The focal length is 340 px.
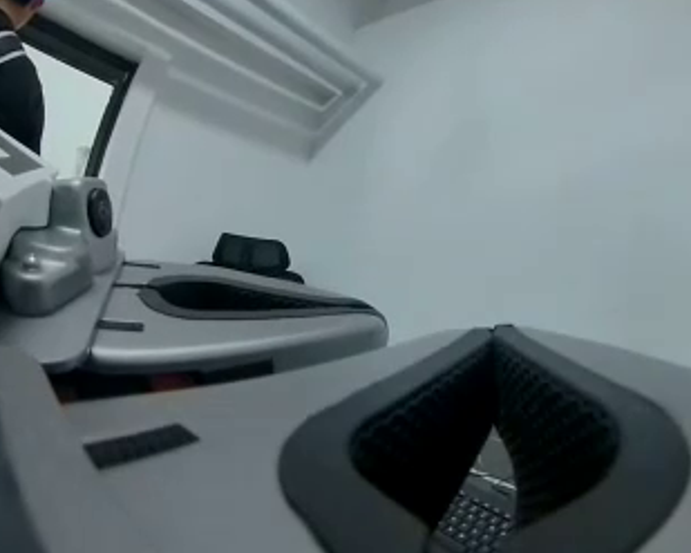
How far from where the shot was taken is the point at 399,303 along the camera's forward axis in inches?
58.45

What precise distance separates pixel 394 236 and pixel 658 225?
105.8cm

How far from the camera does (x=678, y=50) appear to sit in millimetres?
567

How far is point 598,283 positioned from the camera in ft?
2.868

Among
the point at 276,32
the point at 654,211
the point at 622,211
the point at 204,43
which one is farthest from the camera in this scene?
the point at 204,43

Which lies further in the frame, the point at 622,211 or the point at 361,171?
the point at 361,171

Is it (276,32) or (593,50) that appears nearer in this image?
(593,50)

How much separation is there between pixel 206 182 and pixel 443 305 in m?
1.258

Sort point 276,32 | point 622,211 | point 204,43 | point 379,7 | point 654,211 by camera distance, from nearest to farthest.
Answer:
point 654,211 → point 622,211 → point 276,32 → point 204,43 → point 379,7

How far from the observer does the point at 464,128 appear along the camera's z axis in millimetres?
1247

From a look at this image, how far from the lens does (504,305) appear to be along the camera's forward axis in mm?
1126

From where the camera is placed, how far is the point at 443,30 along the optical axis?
1341 mm

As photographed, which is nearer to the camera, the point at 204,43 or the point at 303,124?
the point at 204,43

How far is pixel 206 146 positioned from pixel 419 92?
108.2 centimetres

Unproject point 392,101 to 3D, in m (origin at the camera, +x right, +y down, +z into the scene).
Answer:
(0.188, -0.859, 1.562)

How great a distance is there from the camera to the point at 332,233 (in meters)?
1.823

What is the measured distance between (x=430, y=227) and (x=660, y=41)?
117.7 centimetres

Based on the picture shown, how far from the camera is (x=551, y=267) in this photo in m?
0.990

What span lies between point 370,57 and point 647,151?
160.8 centimetres

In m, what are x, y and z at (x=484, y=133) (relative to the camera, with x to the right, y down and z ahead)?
(0.520, -0.553, 1.172)

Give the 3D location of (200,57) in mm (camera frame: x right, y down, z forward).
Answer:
(-807, -991, 1538)

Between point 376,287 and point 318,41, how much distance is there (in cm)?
117.3

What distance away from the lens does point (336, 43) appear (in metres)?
1.433
